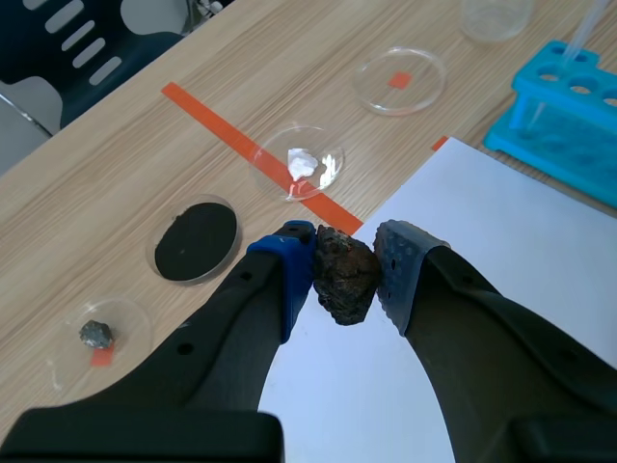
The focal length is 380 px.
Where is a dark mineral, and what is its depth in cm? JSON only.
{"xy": [348, 270], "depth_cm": 13.3}
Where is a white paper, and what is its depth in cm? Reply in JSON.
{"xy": [348, 390], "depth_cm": 26.0}
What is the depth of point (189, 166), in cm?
39.6
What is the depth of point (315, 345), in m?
0.279
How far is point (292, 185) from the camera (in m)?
0.355
